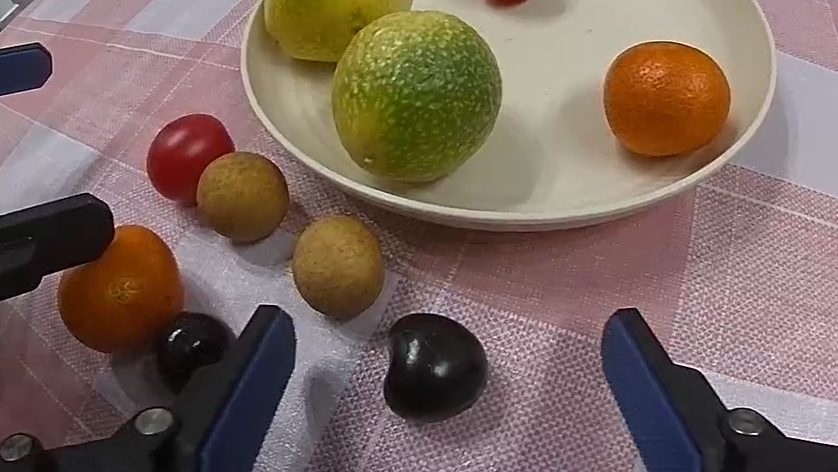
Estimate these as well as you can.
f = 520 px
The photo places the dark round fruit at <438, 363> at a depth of 4.5 in.
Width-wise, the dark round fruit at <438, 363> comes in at 0.9 in.
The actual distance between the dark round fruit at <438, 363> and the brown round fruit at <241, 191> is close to 3.0 in.
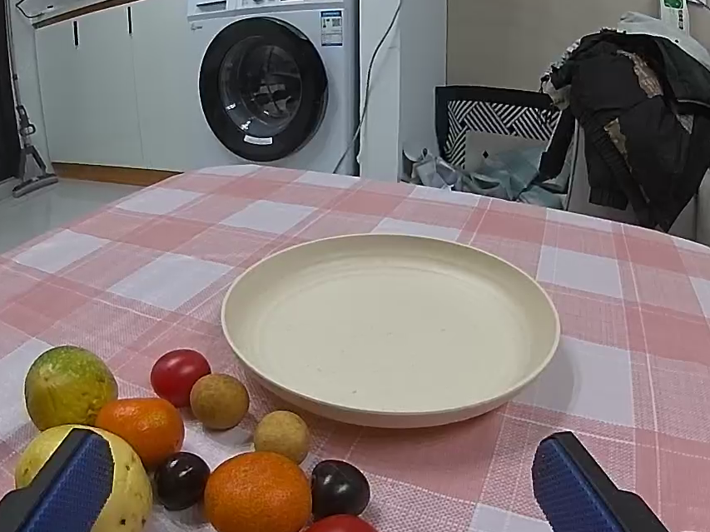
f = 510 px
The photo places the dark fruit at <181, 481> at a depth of 7.7 in.
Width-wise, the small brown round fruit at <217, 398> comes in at 1.1 in.
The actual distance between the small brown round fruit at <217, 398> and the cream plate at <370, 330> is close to 4.6 in.
